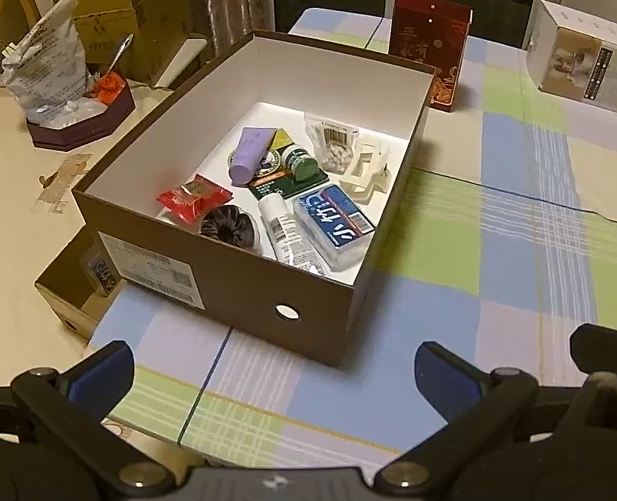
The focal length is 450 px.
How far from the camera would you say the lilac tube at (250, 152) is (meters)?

Depth: 0.517 meters.

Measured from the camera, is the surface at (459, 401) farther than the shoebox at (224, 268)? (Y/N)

N

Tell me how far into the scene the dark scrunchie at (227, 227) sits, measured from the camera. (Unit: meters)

Maybe 0.430 meters.

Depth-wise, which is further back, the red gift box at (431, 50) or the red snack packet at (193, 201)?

The red gift box is the farther one.

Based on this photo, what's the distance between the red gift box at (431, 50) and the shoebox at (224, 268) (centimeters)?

44.0 centimeters

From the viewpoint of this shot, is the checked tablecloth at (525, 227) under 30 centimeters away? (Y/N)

N

